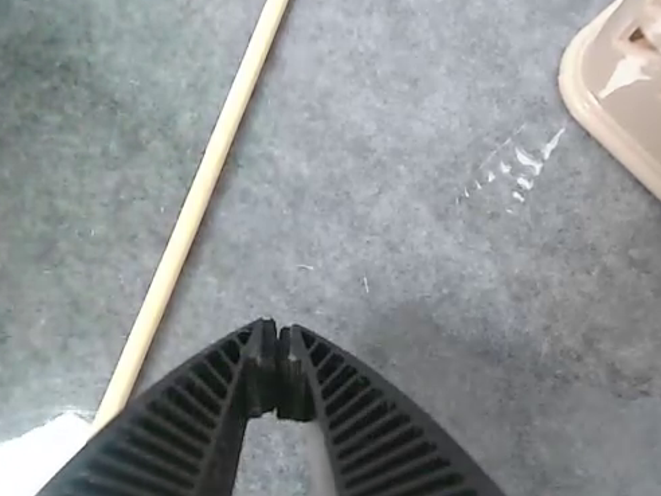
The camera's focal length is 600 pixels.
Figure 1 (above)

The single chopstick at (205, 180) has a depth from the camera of 169 mm.
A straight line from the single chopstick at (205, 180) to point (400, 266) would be 59 mm long.
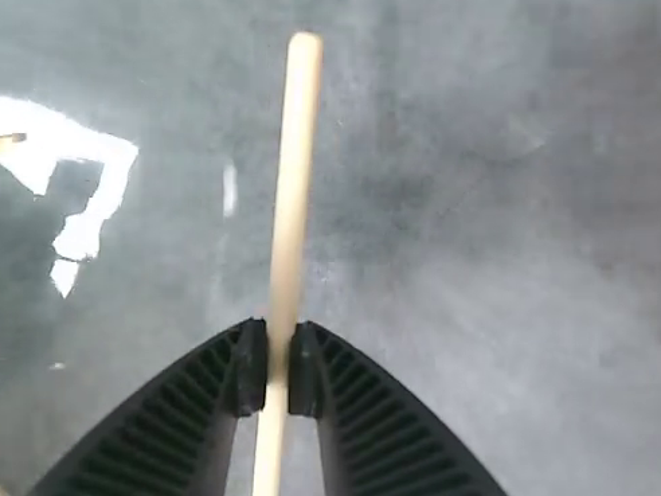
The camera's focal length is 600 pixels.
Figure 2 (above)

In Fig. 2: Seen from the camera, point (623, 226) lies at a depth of 151 mm.
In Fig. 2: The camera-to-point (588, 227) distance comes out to 152 mm.
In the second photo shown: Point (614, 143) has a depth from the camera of 143 mm.
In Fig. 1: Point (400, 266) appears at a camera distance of 167 mm.
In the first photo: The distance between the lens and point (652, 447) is 159 mm.
